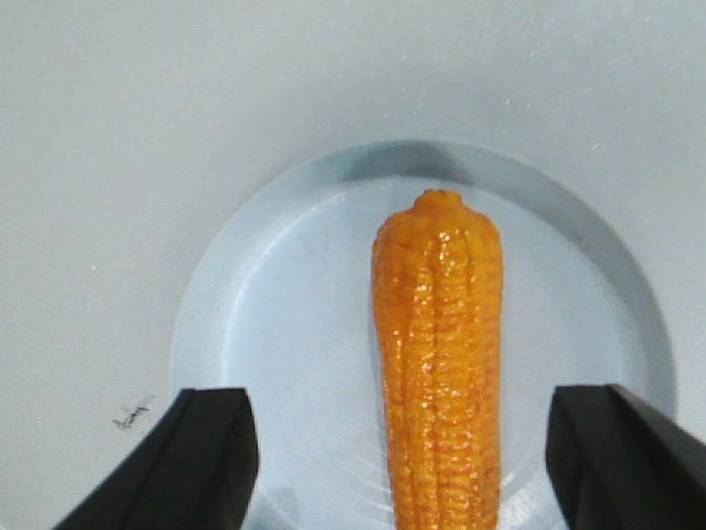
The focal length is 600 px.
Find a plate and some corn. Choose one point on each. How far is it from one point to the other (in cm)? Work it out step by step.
Plate: pixel (275, 321), depth ≈ 24.2 cm
Corn: pixel (437, 252), depth ≈ 18.6 cm
Difference in the image plane ≈ 6.6 cm
Depth difference = 24.2 - 18.6 = 5.6 cm
Distance = sqrt(difference in the image plane^2 + depth difference^2) = sqrt(6.6^2 + 5.6^2) = 8.7 cm
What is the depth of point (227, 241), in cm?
22.7
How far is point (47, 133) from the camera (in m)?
0.253
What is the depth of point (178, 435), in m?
0.096
